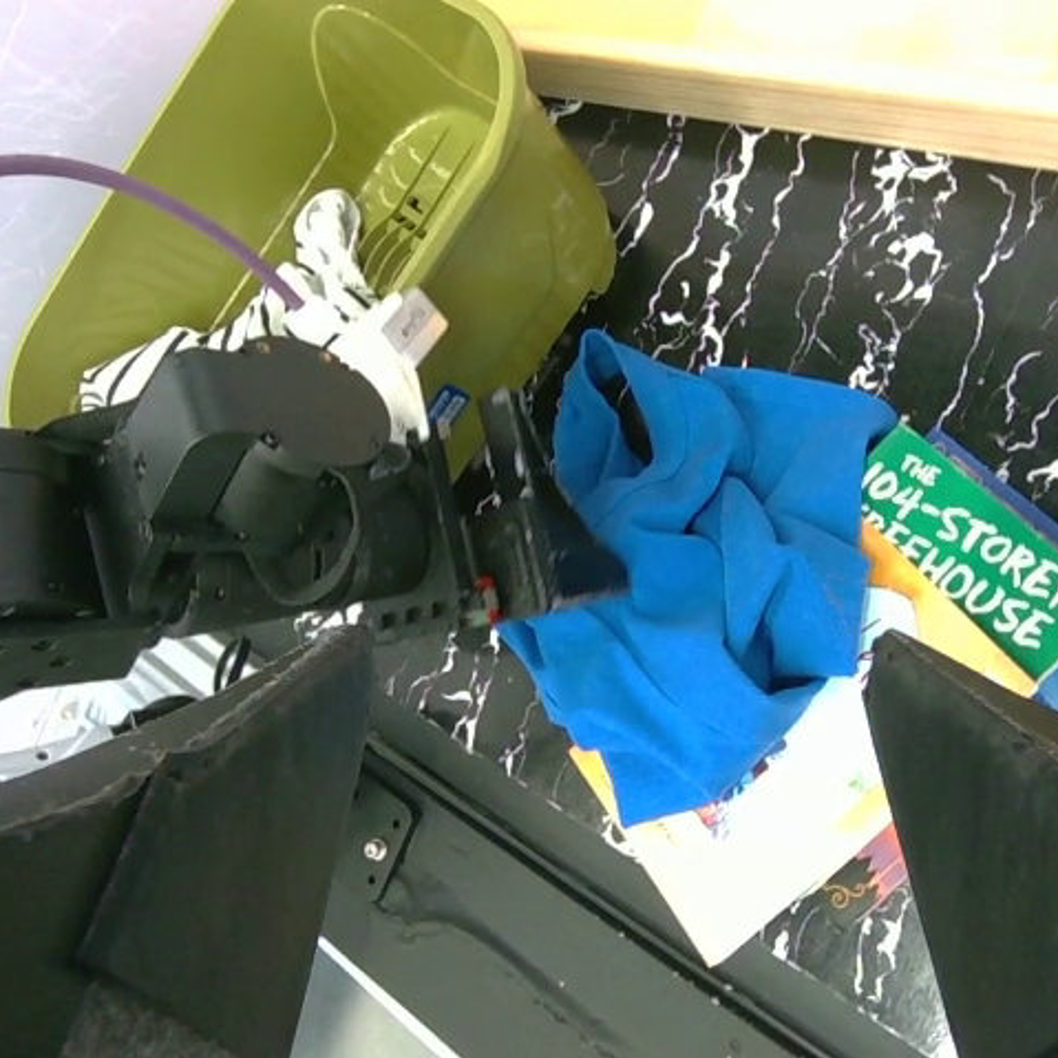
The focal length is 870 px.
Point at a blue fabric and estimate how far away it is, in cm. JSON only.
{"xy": [685, 674], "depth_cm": 39.0}
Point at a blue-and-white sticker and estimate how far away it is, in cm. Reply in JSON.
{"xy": [449, 403], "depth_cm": 50.2}
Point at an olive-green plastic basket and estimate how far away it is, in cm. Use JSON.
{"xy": [400, 104], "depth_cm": 62.8}
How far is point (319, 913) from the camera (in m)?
0.125
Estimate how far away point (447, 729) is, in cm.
56.6
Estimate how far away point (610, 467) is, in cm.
51.5
